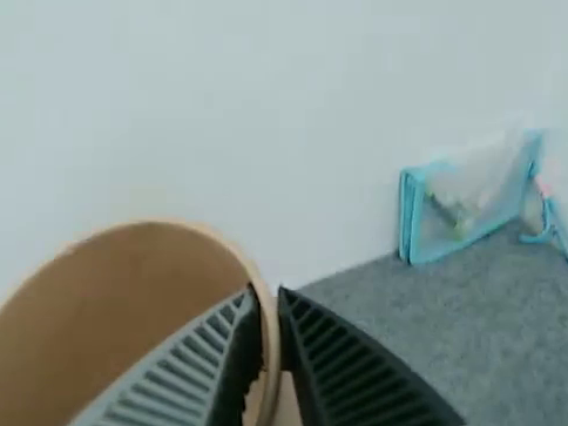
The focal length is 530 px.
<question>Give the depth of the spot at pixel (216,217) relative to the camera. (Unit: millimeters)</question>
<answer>about 496 mm</answer>
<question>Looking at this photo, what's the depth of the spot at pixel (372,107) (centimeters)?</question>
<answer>about 53.3 cm</answer>
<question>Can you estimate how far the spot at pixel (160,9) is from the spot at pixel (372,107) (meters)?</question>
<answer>about 0.235 m</answer>
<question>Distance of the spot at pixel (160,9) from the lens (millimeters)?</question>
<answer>about 387 mm</answer>
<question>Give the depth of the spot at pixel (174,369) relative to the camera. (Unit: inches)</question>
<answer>about 3.8 in</answer>
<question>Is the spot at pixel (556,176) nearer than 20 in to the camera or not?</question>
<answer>nope</answer>
